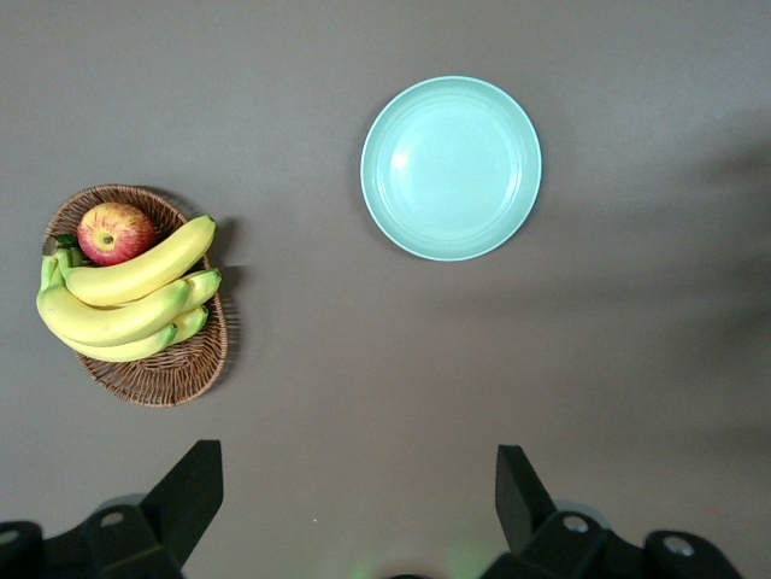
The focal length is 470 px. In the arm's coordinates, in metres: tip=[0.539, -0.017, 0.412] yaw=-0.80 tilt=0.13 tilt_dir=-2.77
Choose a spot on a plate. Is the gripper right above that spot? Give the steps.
Plate: pixel (451, 156)
Where the gripper would land: (397, 275)
Offset right in the image ~ 0.062 m
Offset up in the image ~ 0.139 m
Image right, in the arm's axes = (cos(yaw), sin(yaw)) = (cos(-0.80), sin(-0.80)) = (0.697, -0.717)
Image up, in the arm's axes = (-sin(yaw), cos(yaw)) = (0.717, 0.697)
Move = offset right * image right + offset up * image up = 0.062 * (0.697, -0.717) + 0.139 * (0.717, 0.697) = (0.143, 0.052) m
New position = tip + move = (0.539, -0.017) + (0.143, 0.052) = (0.682, 0.035) m
Distance to move = sqrt(0.143**2 + 0.052**2) = 0.152 m
Lined up (within 0.02 m)? 0.152 >= 0.02, so no
